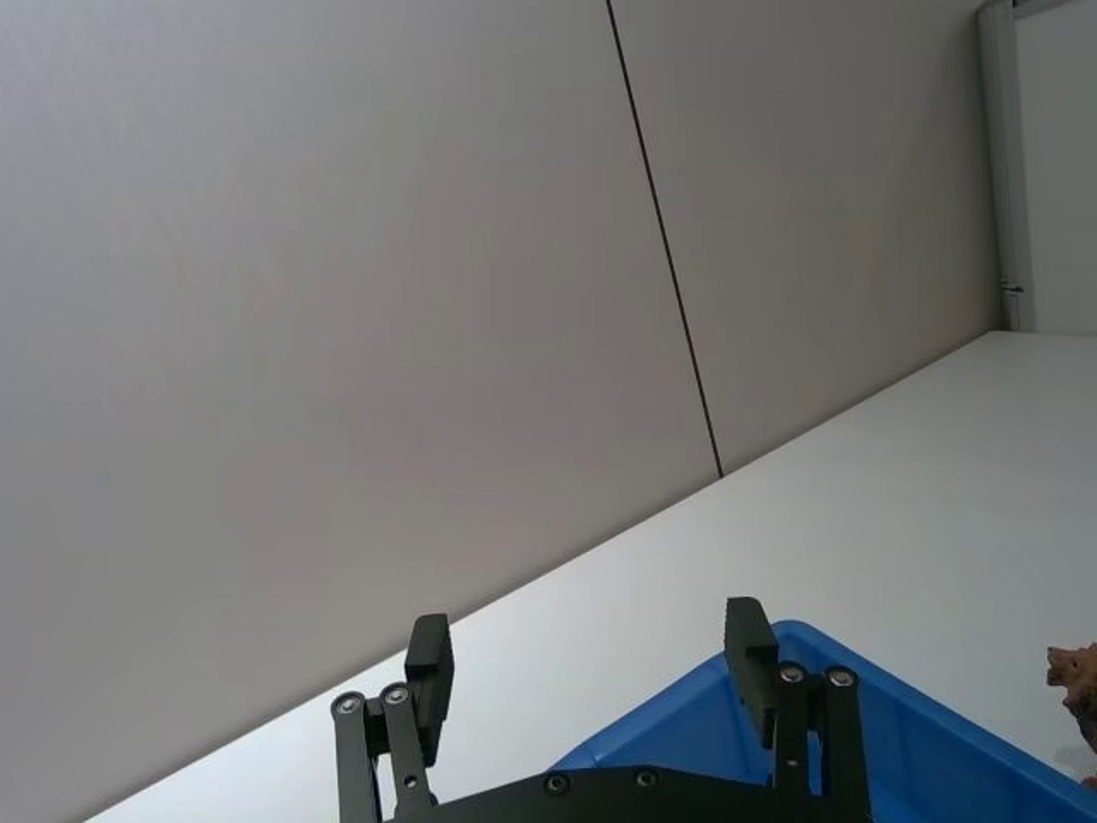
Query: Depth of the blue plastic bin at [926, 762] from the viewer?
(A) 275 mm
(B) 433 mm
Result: (A)
